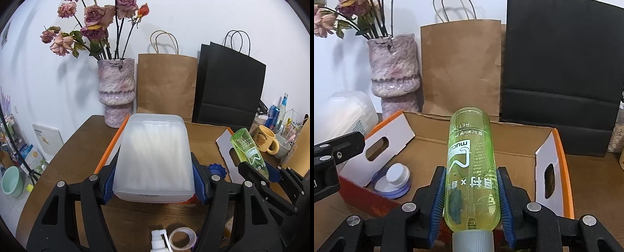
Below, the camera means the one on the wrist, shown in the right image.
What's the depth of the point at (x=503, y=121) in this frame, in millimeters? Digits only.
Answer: 381
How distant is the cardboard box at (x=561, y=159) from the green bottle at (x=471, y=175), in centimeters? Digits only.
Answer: 19.0
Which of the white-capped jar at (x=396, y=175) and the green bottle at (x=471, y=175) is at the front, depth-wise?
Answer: green bottle
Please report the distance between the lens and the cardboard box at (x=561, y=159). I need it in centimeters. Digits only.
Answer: 23.7
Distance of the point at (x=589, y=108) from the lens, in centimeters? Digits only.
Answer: 31.7
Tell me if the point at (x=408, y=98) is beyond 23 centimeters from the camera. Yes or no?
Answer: Yes.
